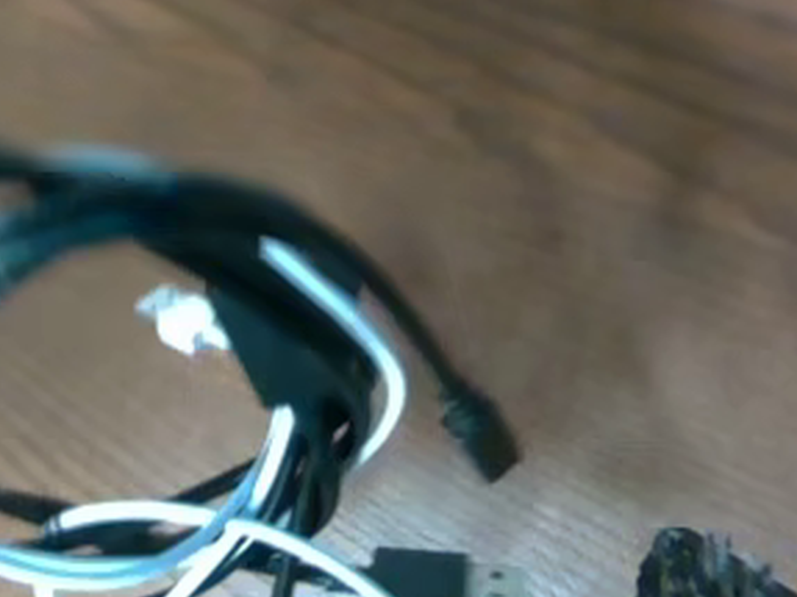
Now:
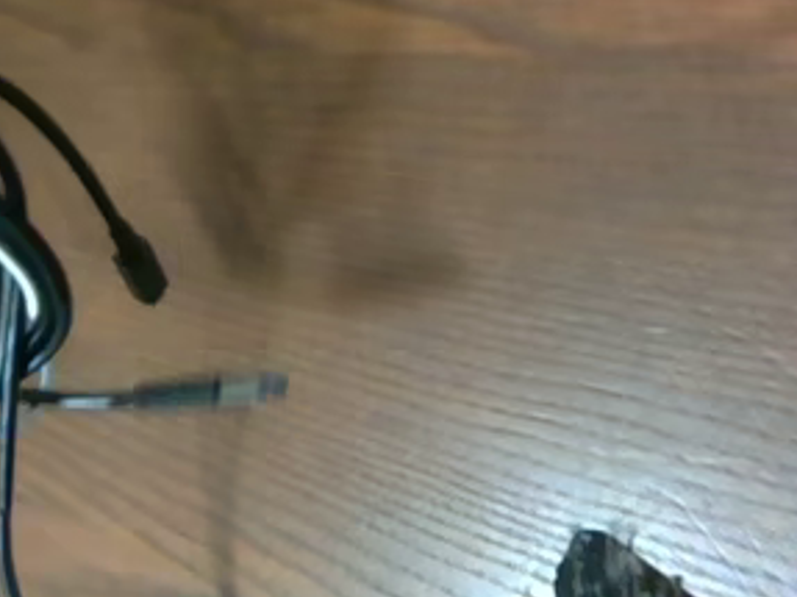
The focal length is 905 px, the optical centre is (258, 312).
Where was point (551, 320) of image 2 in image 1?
[767, 516]
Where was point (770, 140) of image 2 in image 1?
out of view
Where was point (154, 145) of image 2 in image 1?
[339, 209]
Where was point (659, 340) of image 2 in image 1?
out of view
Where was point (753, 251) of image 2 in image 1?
out of view
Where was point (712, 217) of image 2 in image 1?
out of view
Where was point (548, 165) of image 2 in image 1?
out of view
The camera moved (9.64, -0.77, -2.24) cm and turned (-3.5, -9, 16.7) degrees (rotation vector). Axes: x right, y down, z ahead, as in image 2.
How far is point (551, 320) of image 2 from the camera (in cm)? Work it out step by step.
Match in image 1: (767, 516)
Lens distortion: small
Corrected for the turn = (767, 516) rotated by (3.5, 9, -16.7) degrees = (1003, 287)
Parallax in x = 1003 - 551 = 452 px
Pixels from centre = 1003 - 258 = 745 px
Depth = (focal length · move right - pixels from centre · move ahead) / parallax = (905 · 9.64 - 745 · (-2.24)) / 452 = (8724.2 - (-1668.8)) / 452 = 10393 / 452 = 23.0 cm
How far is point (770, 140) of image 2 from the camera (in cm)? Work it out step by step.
Match in image 1: out of view, so can't triangulate
Depth by eye ≈ 19.5 cm
